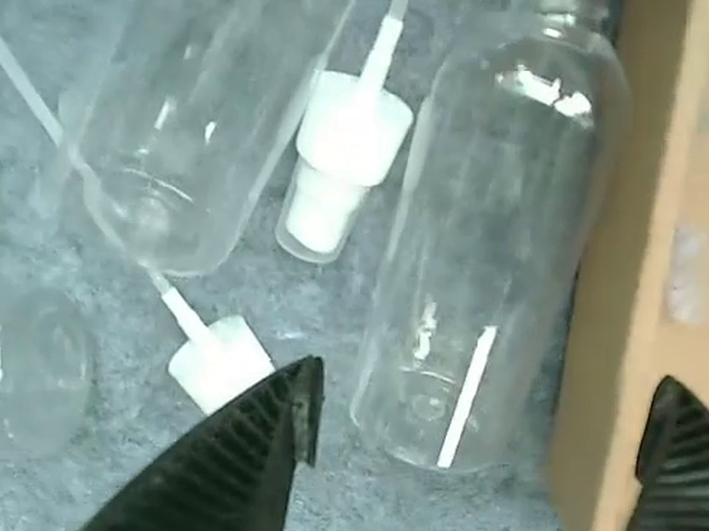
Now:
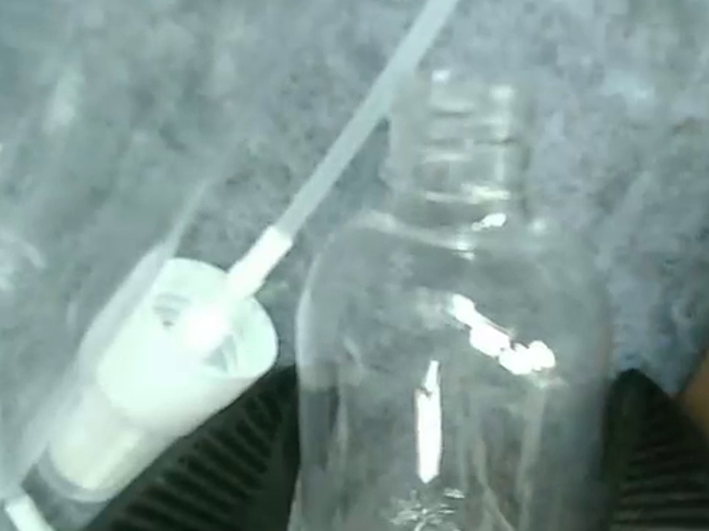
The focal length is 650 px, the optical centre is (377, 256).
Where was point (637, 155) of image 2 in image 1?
out of view
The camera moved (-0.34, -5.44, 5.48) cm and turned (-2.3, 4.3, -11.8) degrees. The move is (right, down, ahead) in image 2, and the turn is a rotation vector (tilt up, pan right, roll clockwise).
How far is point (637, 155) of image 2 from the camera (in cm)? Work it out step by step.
In image 1: out of view, so can't triangulate
Depth ~ 8.8 cm
